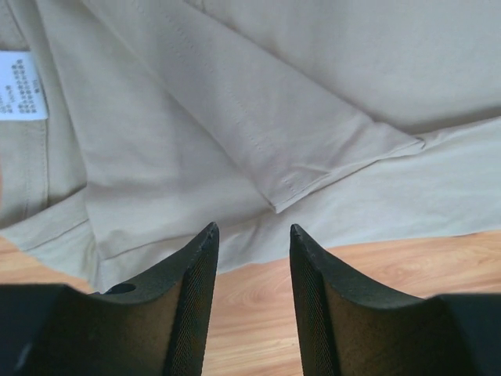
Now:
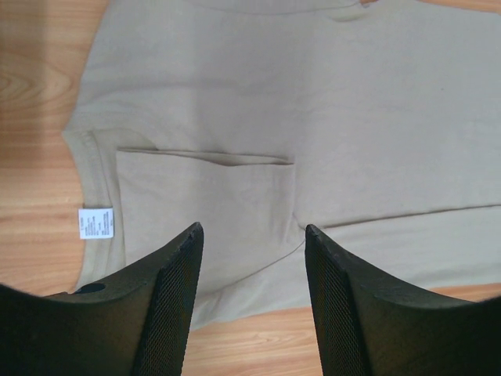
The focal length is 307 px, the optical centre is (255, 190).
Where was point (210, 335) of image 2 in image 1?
[221, 349]
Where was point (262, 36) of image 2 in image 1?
out of view
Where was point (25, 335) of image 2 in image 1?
on the gripper
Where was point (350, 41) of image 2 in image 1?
out of view
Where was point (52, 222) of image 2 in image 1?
out of view
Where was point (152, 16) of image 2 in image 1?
out of view
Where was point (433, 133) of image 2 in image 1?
out of view
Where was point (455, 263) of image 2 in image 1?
out of view
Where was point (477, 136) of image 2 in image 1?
out of view
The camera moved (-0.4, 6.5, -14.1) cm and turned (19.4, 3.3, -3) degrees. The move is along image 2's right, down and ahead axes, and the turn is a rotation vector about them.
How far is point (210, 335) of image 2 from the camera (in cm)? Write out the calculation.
Match in image 1: (221, 349)
Lens distortion: small
With the camera's turn undone = (221, 349) rotated by (-19.4, -3.3, 3) degrees = (176, 516)
Shift in y = 516 - 335 = 181 px
Pixels from centre = 516 - 190 = 326 px
Depth = (focal length * move down - pixels from centre * move ahead) / shift = (307 * 6.5 - 326 * (-14.1)) / 181 = (1995.5 - (-4596.6)) / 181 = 6592.1 / 181 = 36.4 cm
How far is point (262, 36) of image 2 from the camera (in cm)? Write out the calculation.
Match in image 1: out of view, so can't triangulate
Estimated depth ~ 29.4 cm
